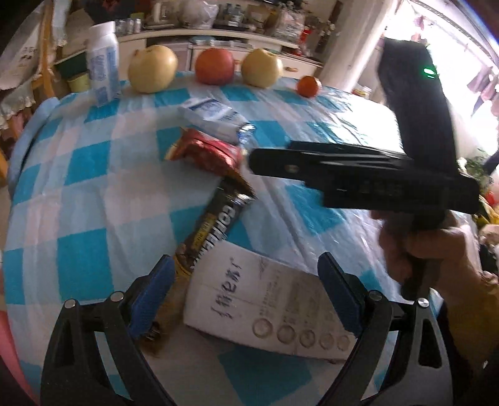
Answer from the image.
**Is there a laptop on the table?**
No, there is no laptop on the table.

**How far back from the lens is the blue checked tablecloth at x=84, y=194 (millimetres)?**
128

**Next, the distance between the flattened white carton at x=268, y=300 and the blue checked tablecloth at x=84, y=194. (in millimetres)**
176

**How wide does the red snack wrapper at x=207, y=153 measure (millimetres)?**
30

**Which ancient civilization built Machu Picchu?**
Machu Picchu was built by the Inca.

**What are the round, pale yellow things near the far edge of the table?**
Apples

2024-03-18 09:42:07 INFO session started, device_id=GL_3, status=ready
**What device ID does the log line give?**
GL_3

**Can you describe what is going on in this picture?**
A hand holds a black device over a table with a blue and white checked cloth, where fruit, wrapped items and a white package lie in front of a black gripper.

